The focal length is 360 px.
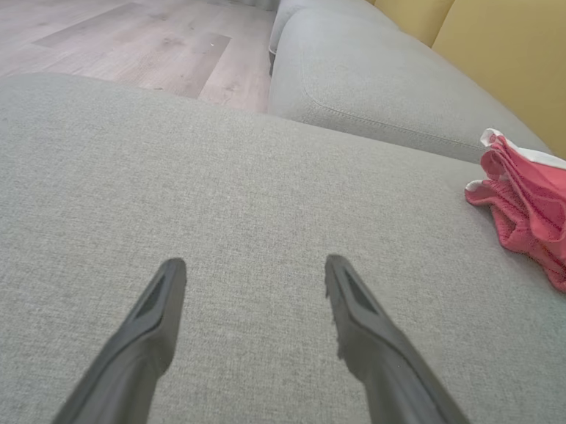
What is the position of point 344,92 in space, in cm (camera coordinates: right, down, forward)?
(11.3, -22.1, 69.0)

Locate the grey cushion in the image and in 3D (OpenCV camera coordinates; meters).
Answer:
(77, 213), at (-0.133, 0.001, 0.221)

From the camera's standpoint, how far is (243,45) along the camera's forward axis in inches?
86.31

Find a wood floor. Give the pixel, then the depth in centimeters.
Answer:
(4, 22), 156.9 centimeters

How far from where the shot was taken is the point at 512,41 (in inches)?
42.50

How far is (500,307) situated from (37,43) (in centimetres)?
186.3

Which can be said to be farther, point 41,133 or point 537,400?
point 41,133

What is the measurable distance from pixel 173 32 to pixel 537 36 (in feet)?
5.784

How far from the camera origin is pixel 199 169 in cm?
29.3

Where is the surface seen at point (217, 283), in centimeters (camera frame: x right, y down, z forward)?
(-3.8, 4.2, 20.6)

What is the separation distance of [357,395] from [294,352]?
3.8 cm

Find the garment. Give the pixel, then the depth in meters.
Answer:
(555, 213), 0.285 meters

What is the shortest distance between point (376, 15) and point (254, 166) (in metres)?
1.833

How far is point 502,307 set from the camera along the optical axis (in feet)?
0.820

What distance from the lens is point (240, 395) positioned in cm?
16.3

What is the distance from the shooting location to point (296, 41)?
107.2 centimetres

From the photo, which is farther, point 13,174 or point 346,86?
point 346,86

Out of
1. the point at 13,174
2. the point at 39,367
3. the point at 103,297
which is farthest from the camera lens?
the point at 13,174

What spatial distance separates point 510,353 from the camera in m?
0.223

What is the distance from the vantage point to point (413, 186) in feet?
1.179
